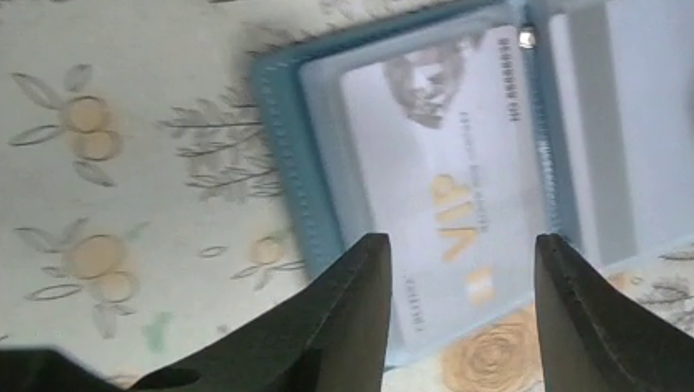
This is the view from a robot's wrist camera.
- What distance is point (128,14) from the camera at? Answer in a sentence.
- Its depth is about 7.0in.
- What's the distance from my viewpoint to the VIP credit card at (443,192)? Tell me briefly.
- Maybe 7.9in.
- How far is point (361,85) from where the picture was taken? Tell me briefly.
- Around 7.2in.
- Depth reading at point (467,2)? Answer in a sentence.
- I'd estimate 7.8in.
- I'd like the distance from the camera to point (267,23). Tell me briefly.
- Maybe 7.3in.
